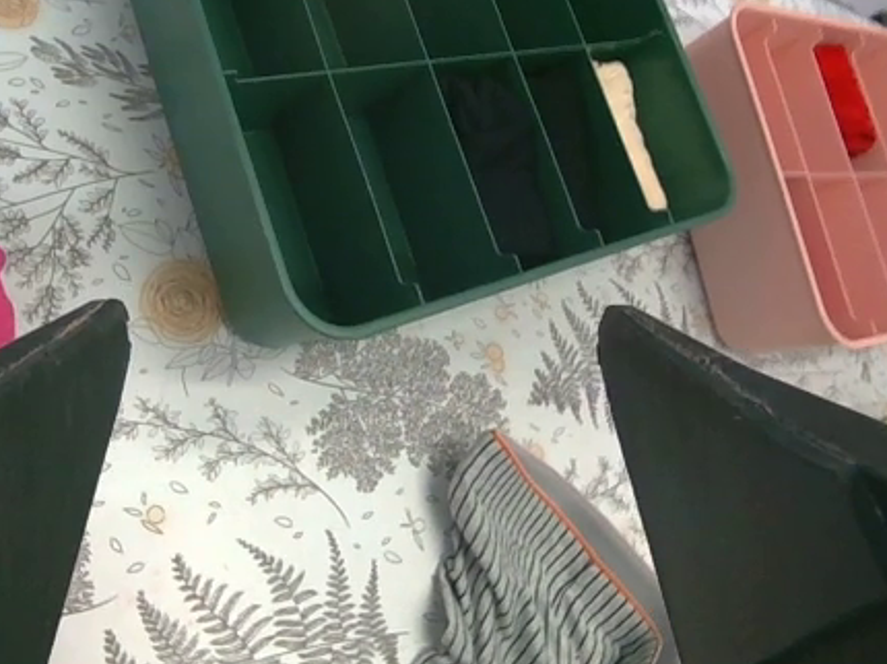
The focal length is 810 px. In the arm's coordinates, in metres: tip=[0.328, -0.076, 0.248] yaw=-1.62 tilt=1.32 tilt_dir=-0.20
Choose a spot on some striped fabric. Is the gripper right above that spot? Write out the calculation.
Striped fabric: pixel (547, 629)
Where the gripper would land: (78, 452)
Gap right in the picture ≈ 0.233 m
Gap up in the picture ≈ -0.071 m
Picture right, in the arm's axes = (cos(yaw), sin(yaw)) = (cos(-1.62), sin(-1.62)) = (-0.049, -0.999)
Picture up, in the arm's axes = (-sin(yaw), cos(yaw)) = (0.999, -0.049)
Move = gap right × picture right + gap up × picture up = 0.233 × (-0.049, -0.999) + (-0.071) × (0.999, -0.049) = (-0.082, -0.229) m
Target = tip + move = (0.328, -0.076) + (-0.082, -0.229) = (0.246, -0.305) m
Distance to move = √((-0.082)² + (-0.229)²) = 0.243 m
Lined up (within 0.02 m)? 0.243 ≥ 0.02, so no
